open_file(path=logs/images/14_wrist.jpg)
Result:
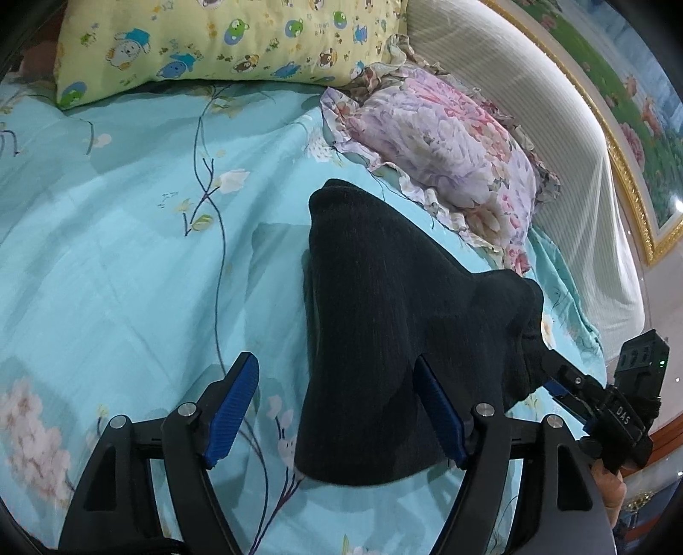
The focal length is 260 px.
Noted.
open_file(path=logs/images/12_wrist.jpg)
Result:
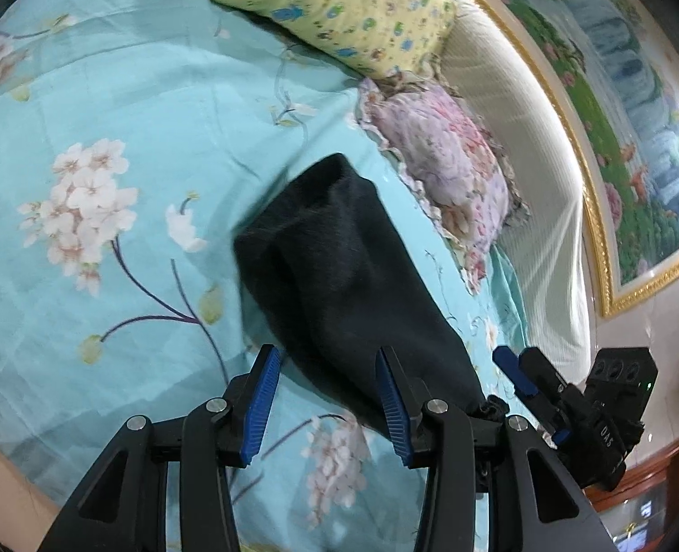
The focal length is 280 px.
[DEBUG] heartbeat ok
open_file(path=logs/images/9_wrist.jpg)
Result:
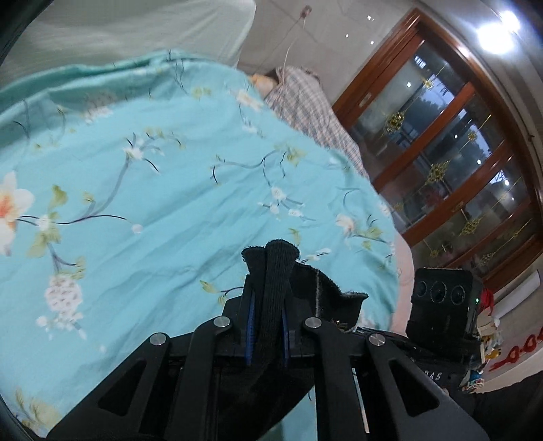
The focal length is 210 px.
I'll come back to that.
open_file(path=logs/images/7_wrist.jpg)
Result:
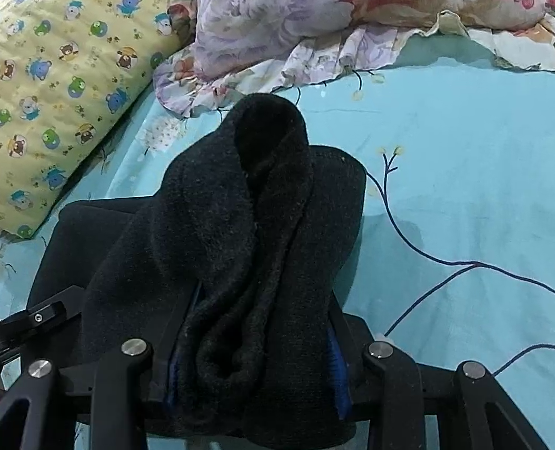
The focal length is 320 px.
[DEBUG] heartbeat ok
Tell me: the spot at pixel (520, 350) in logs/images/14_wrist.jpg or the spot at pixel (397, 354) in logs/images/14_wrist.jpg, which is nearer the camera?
I'd say the spot at pixel (397, 354) in logs/images/14_wrist.jpg.
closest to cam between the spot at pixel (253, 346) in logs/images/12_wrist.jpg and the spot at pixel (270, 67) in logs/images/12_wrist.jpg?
I'd say the spot at pixel (253, 346) in logs/images/12_wrist.jpg.
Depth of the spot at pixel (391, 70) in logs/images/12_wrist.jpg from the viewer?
The camera is 15.0 inches from the spot at pixel (391, 70) in logs/images/12_wrist.jpg.
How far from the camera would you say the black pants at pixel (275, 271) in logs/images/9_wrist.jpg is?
Roughly 4.0 inches from the viewpoint.
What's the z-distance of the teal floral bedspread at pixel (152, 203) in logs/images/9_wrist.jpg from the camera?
Estimated at 8.0 inches.
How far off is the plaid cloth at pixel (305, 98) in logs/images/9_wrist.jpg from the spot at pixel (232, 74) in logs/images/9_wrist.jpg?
That's roughly 33.0 inches.
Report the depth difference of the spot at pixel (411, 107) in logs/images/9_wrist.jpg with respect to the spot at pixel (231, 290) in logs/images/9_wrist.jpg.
I'd say 45.0 inches.
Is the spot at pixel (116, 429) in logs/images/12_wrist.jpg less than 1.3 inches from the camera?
No.
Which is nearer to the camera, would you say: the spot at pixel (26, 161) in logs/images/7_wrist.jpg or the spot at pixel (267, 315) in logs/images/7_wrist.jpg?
Pretty sure it's the spot at pixel (267, 315) in logs/images/7_wrist.jpg.
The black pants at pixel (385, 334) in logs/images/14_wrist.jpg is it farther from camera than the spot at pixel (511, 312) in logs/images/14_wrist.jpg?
No.
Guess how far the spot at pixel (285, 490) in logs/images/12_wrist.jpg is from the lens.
Roughly 4.3 inches from the viewpoint.
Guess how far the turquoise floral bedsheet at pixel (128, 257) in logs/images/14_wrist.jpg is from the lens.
Depth: 4.5 inches.
